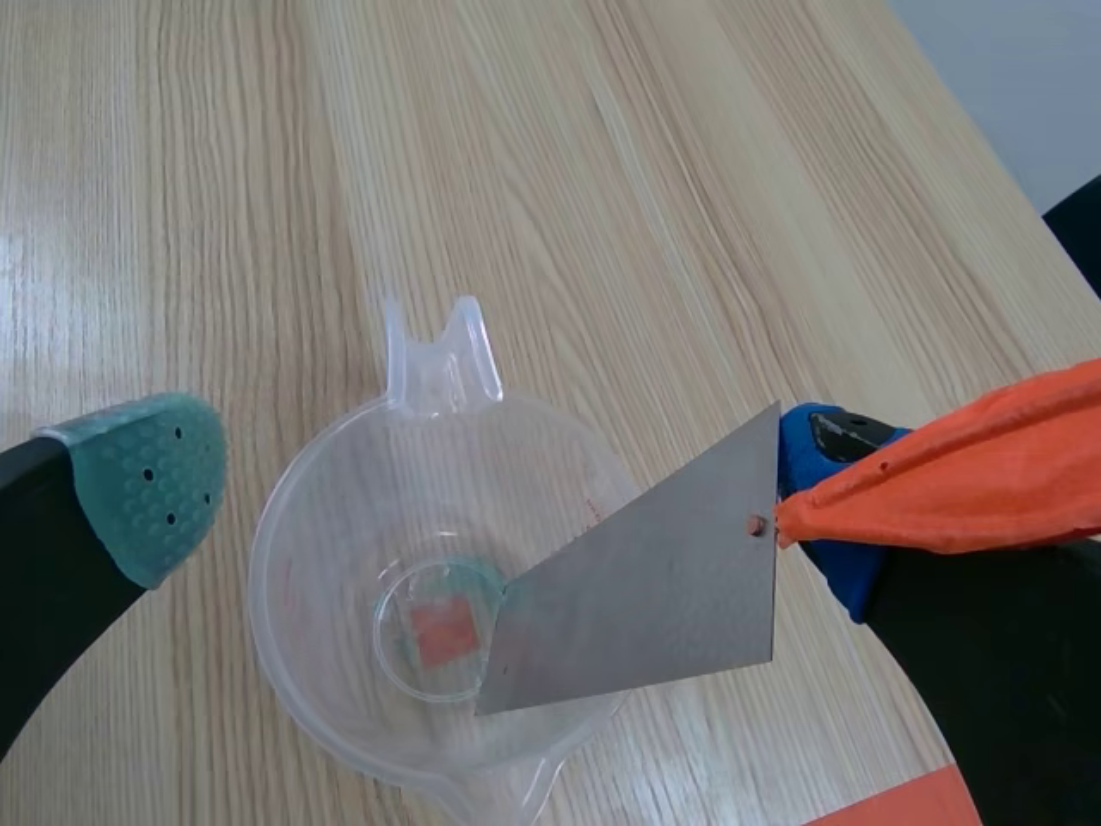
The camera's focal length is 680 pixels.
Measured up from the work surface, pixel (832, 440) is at 175 millimetres.
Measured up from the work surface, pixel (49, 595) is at 158 millimetres.
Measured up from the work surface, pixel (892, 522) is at 185 millimetres.
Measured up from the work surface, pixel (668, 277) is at 0 millimetres.
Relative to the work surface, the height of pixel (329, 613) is 0 millimetres.
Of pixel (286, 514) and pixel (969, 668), pixel (286, 514) is lower.
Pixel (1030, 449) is 199 millimetres above the work surface.
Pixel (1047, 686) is 191 millimetres above the work surface.
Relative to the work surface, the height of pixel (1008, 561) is 192 millimetres.
